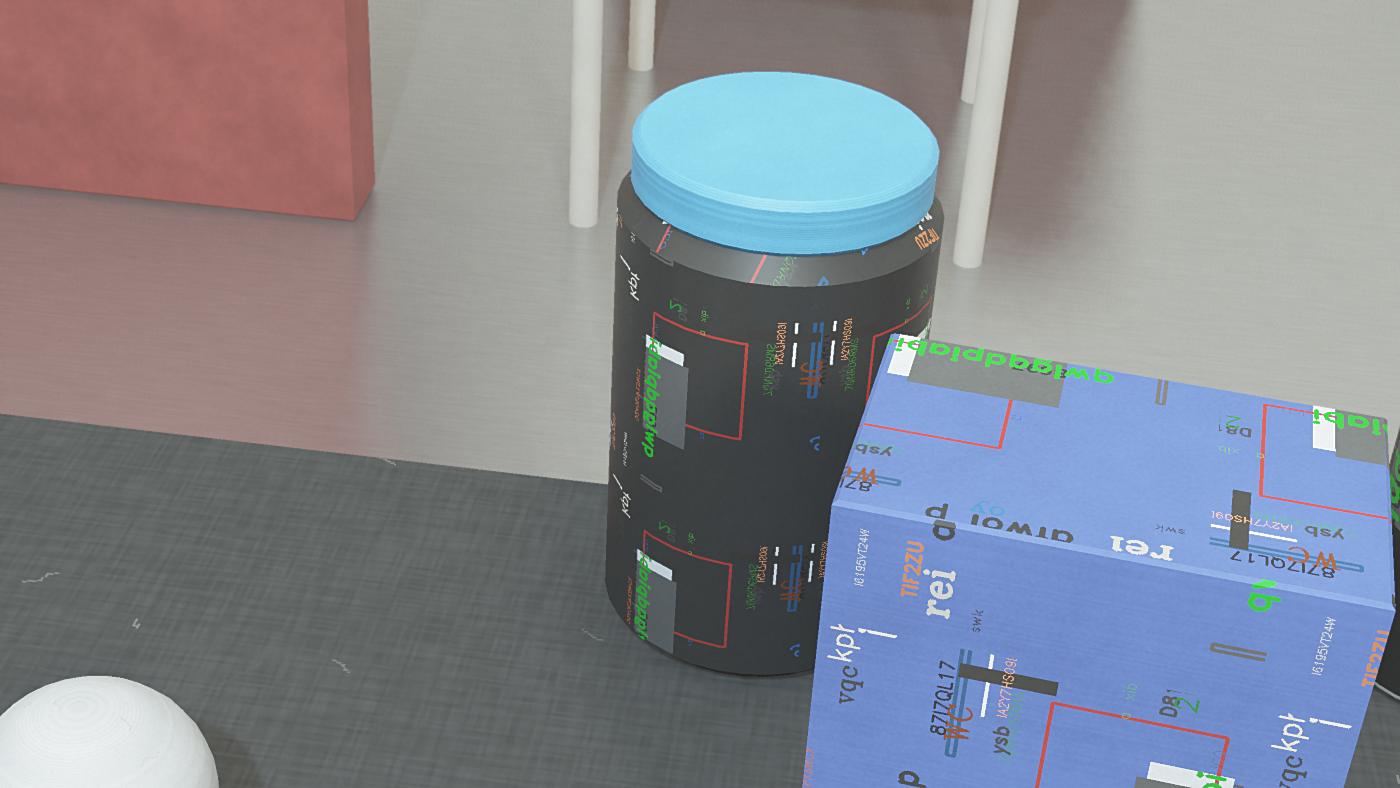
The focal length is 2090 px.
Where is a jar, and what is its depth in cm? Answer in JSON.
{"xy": [754, 349], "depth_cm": 50.5}
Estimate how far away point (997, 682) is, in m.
0.37
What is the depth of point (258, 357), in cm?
183.1
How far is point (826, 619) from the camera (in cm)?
36.9
